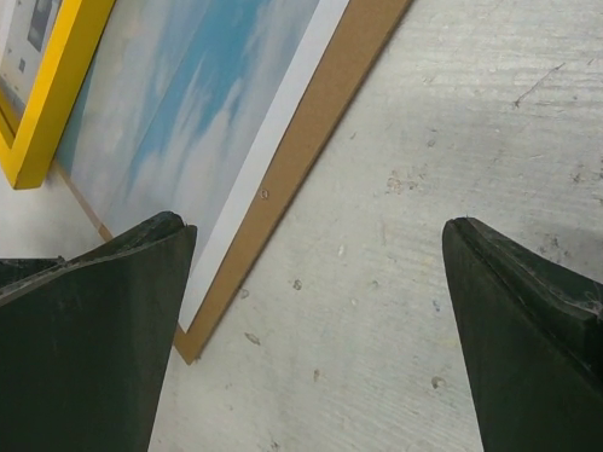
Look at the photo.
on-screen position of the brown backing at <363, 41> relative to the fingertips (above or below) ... above
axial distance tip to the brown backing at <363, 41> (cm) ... 9.9
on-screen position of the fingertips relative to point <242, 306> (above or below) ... above
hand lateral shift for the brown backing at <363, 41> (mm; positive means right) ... 19
